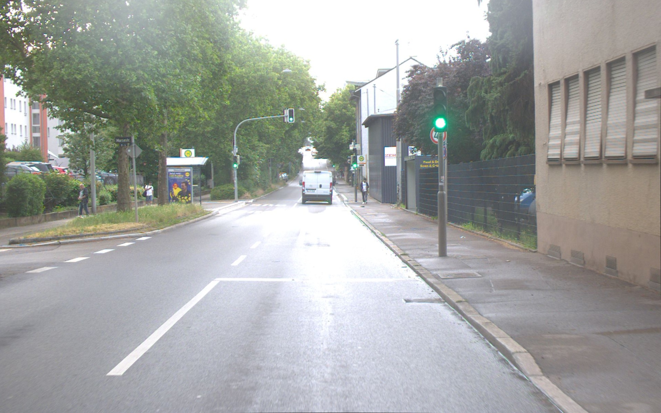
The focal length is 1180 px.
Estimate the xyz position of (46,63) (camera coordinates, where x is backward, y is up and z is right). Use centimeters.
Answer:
(-4165, 486, -994)

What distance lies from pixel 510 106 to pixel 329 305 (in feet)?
38.7

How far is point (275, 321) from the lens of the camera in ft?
43.2

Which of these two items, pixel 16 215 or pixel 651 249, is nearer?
pixel 651 249

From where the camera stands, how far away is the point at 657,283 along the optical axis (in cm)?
1491

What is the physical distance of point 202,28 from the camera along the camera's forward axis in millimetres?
42412

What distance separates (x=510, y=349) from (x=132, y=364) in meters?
3.36

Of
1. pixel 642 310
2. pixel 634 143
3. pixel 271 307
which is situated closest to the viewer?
pixel 642 310

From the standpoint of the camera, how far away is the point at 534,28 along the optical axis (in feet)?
84.1

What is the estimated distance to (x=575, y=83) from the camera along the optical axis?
65.1ft

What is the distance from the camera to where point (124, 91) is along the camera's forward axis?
3834cm

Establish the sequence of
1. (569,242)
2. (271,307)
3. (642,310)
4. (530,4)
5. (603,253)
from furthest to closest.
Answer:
1. (530,4)
2. (569,242)
3. (603,253)
4. (271,307)
5. (642,310)

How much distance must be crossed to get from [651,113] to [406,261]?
8583 millimetres

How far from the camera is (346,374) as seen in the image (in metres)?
9.47

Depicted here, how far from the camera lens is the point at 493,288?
16047mm

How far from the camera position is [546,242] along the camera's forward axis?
23152 millimetres

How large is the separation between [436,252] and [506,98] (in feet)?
12.3

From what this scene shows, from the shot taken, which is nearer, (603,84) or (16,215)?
(603,84)

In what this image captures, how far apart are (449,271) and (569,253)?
106 inches

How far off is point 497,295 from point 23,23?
26.0 m

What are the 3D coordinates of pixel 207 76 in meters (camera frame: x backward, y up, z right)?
(-48.45, 5.14, -4.97)

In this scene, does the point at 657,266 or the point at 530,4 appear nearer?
the point at 657,266

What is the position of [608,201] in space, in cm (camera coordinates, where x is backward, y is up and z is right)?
(-1759, 2, 418)
